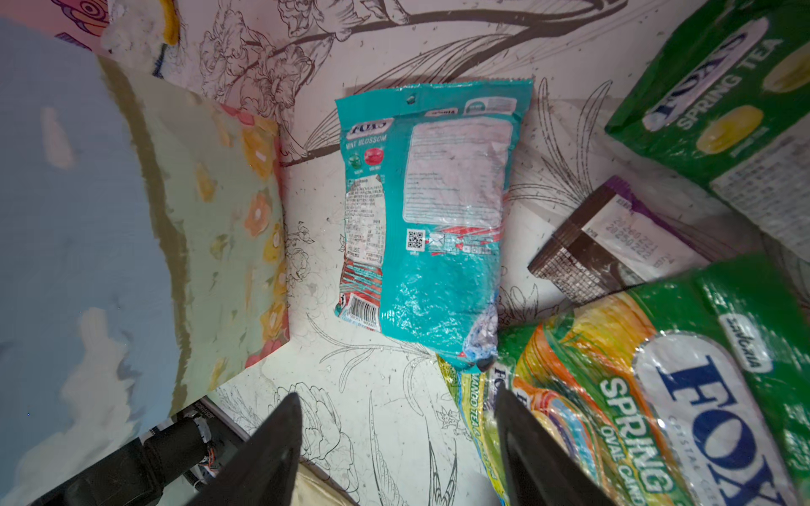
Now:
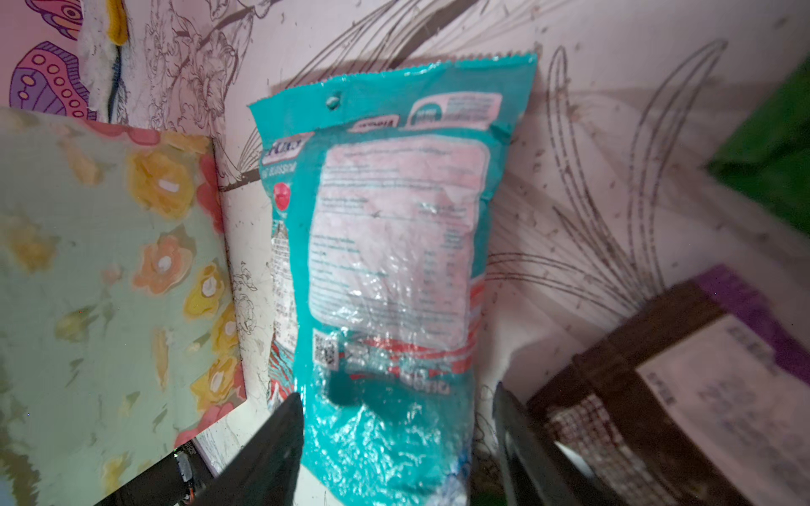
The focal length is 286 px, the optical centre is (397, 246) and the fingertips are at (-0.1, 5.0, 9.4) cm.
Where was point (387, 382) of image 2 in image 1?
[455, 253]
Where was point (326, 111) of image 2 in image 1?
[405, 105]
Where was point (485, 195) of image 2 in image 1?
[511, 147]
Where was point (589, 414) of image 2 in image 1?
[560, 257]
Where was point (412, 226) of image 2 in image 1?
[474, 162]
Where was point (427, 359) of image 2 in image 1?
[479, 234]
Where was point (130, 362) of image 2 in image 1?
[235, 285]
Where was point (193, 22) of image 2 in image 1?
[268, 36]
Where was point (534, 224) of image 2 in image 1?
[531, 167]
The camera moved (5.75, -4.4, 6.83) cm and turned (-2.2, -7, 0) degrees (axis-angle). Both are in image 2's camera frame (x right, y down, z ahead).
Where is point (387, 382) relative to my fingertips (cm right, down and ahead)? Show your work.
Match in image 1: (455, 253)
Lens distortion: small
Without the rotation = (455, 253) rotated by (2.2, 7, 0) degrees = (492, 242)
Shift in y = 242 - 382 = -140 px
Pixels from centre = 242 - 246 = -4 px
Depth = (focal length × move down - pixels from centre × move ahead) / shift = (286 × (-4.4) - (-4) × 6.83) / (-140) = (-1258.4 - (-27.32)) / (-140) = -1231.08 / (-140) = 8.8 cm
Right of the camera ≈ -0.3 cm
Down from the camera ≈ 3.9 cm
From the fingertips = (right, down, depth) - fingertips = (-0.3, 3.9, 8.8) - (-0.1, 5.0, 9.4) = (-0.2, -1.1, -0.6) cm
Between the fingers? maybe
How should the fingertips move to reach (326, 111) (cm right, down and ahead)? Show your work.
Match in image 1: (405, 105)
Lens distortion: small
Without the rotation = (405, 105) rotated by (2.2, 7, 0) degrees = (441, 89)
Shift in x = 441 - 326 = 115 px
Pixels from centre = 441 - 397 = 44 px
Depth = (focal length × move right - pixels from centre × move ahead) / shift = (286 × 5.75 - 44 × 6.83) / 115 = (1644.5 - 300.52) / 115 = 1343.98 / 115 = 11.7 cm
Right of the camera ≈ -2.9 cm
Down from the camera ≈ -5.2 cm
From the fingertips = (right, down, depth) - fingertips = (-2.9, -5.2, 11.7) - (-0.1, 5.0, 9.4) = (-2.8, -10.2, 2.3) cm
Between the fingers? no
